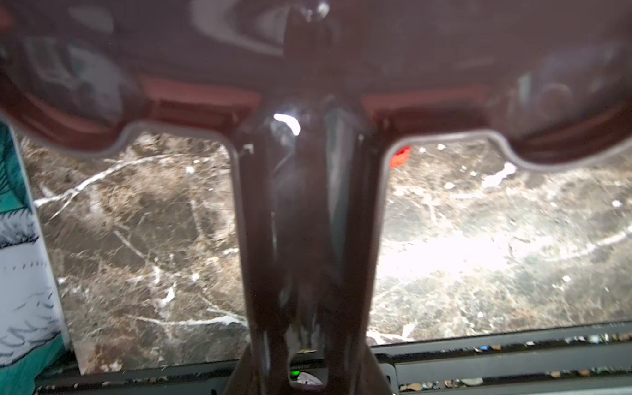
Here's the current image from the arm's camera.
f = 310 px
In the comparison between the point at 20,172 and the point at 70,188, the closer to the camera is the point at 70,188.
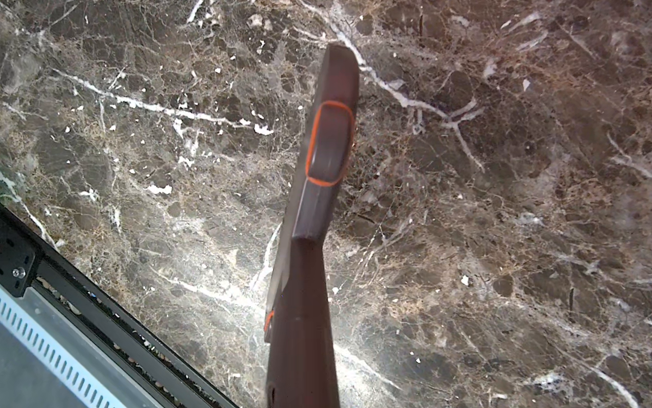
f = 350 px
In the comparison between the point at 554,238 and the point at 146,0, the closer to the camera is the point at 554,238.
